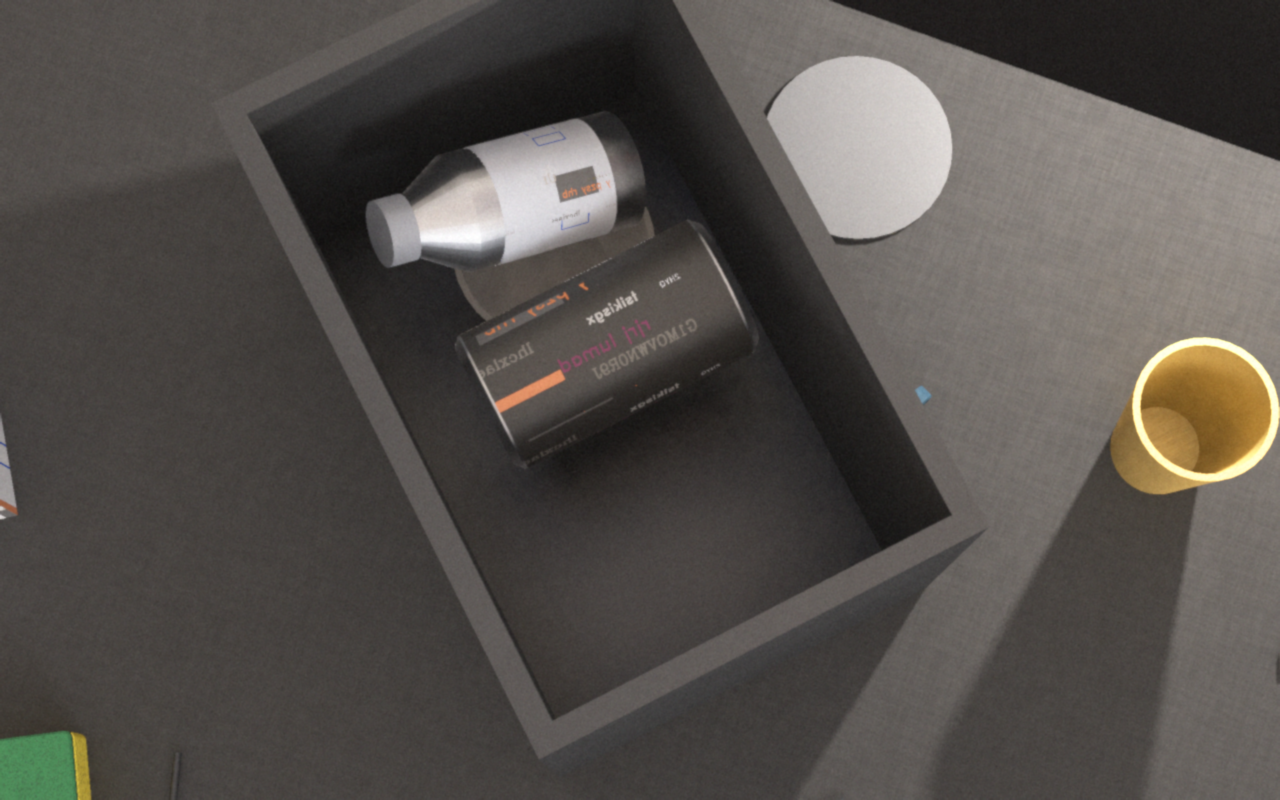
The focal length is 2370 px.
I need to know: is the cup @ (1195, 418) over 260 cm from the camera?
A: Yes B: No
B

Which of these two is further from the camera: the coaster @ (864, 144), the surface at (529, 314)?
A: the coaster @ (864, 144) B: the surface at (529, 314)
A

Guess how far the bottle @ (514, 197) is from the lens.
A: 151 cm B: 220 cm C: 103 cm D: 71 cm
C

